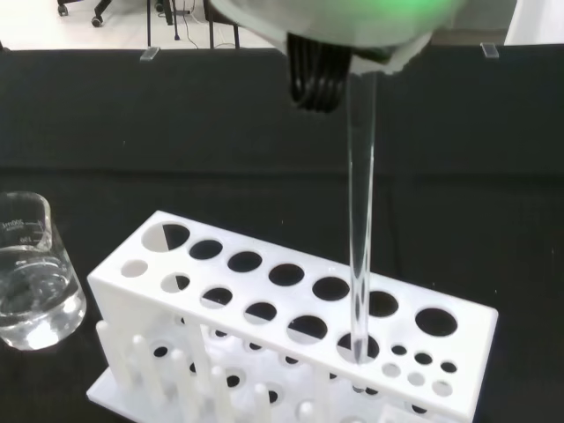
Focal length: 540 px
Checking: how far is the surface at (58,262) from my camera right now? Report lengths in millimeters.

372 mm

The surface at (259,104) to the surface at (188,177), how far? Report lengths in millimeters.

171 mm

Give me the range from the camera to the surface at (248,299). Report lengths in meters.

0.305 m

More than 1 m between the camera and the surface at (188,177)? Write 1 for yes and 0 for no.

0

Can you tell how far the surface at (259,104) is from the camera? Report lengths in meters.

0.680 m

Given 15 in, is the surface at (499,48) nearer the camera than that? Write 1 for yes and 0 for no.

0

